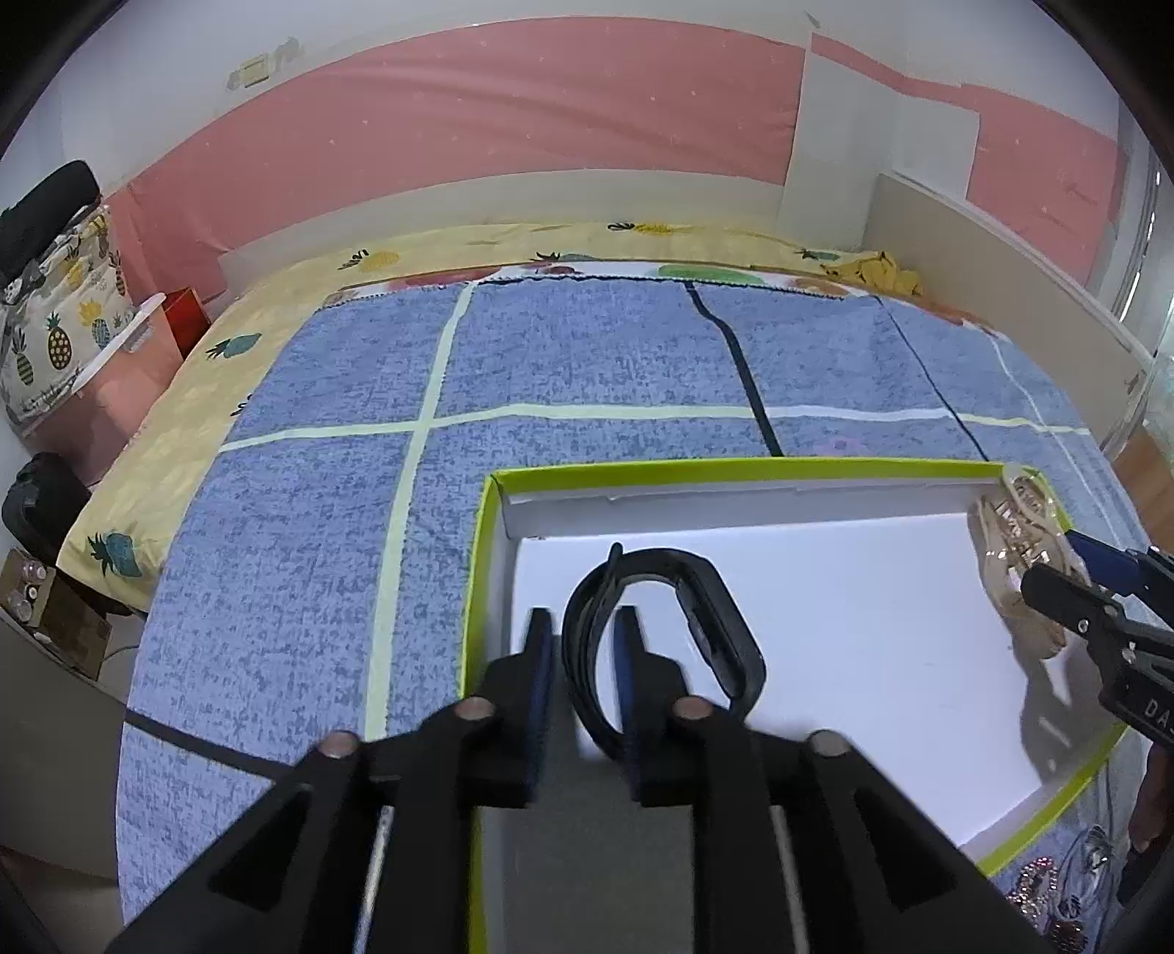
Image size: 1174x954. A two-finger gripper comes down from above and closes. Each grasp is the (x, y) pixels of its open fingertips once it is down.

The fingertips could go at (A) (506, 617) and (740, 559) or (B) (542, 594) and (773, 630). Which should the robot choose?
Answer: B

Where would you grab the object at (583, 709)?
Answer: [[543, 625], [778, 666]]

